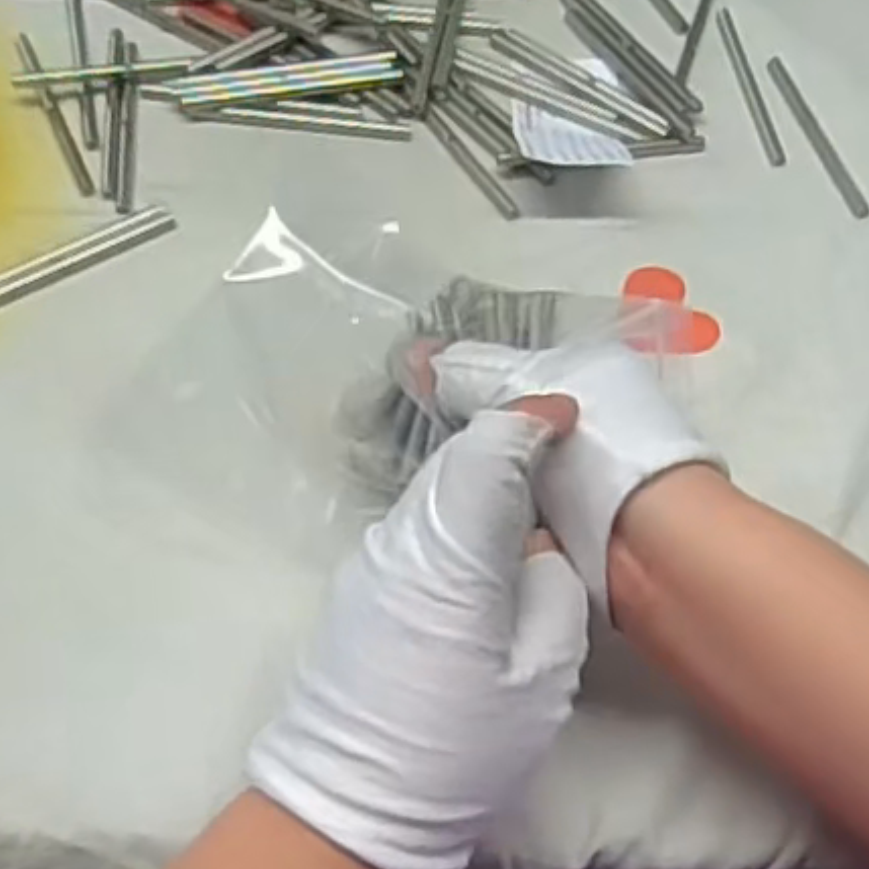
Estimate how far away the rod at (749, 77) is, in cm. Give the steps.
Edges: (718, 7), (780, 168)
Actual size ≈ 7.8 cm
Size in the image = sqrt((780 - 718)^2 + (168 - 7)^2) = 173 px
Focal length ≈ 1150 px
Distance from the camera = focal length * actual size / size in the image = 1150 * 7.8 / 173 = 51.8 cm
